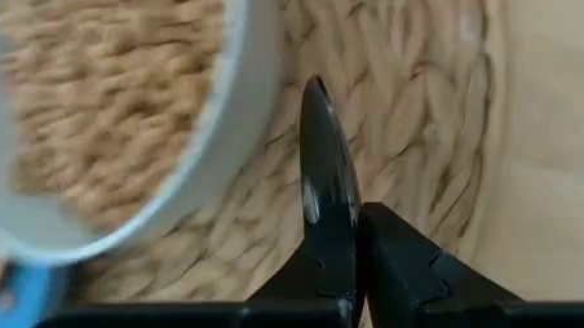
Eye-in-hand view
Camera-to-surface at (x=51, y=146) range? (in meters) Digits only.
0.171
How far does the camera sit from the dark spoon seen at (x=324, y=165)? (in meters) Digits only.
0.107
Find the depth of the surface at (x=240, y=187). (in meters) Digits only.
0.202
how far away is the surface at (x=448, y=218) from the camera in this shot
(in meters) Digits only.
0.156
Estimate the depth separation of the surface at (x=153, y=297) relative to the surface at (x=544, y=49). (in meters) Digits only.
0.077
Could you estimate how far the surface at (x=195, y=23) is from the camera? (in meters) Digits only.
0.134
